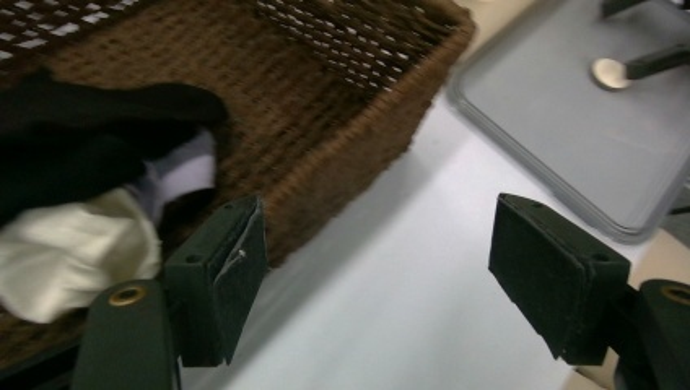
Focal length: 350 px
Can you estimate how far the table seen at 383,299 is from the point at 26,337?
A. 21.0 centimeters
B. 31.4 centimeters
A
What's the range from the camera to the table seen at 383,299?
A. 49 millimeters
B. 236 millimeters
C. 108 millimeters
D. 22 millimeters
B
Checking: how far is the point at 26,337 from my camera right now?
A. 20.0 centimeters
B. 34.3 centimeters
A
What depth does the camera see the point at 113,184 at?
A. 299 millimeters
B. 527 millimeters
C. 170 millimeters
C
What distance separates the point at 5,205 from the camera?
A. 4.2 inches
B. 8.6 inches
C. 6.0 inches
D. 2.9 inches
C
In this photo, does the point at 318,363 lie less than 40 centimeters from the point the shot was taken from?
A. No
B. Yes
B
